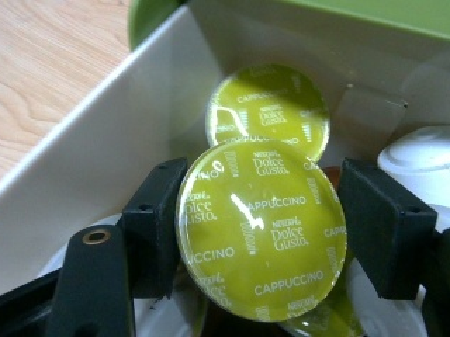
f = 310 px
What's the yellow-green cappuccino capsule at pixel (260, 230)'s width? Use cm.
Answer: Around 4.4 centimeters, I'd say.
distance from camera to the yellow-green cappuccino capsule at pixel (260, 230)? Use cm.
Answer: 7.7 centimeters from the camera.
